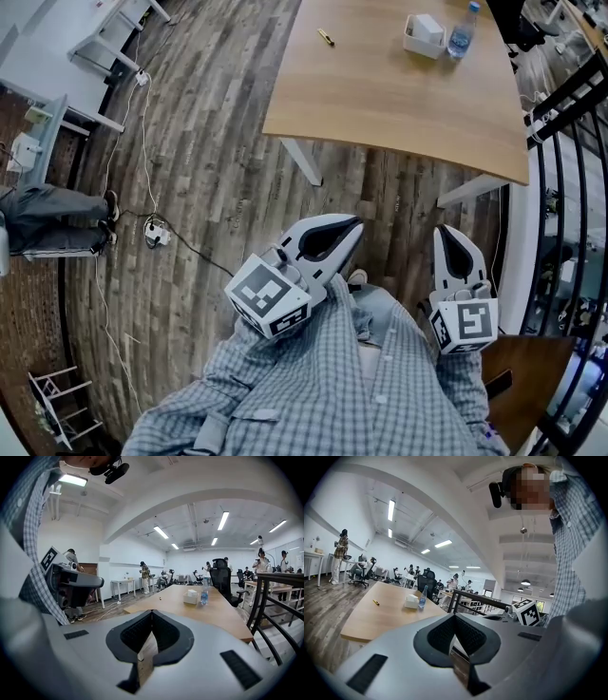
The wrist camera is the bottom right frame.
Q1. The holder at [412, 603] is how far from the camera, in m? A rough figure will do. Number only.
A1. 0.57

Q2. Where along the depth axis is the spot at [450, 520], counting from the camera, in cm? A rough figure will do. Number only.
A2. 108

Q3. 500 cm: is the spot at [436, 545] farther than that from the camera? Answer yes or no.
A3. No

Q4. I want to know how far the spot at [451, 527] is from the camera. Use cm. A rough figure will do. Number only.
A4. 122

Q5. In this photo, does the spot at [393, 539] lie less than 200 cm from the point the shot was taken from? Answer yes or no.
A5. No

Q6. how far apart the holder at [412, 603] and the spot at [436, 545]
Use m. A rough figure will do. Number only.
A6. 3.48

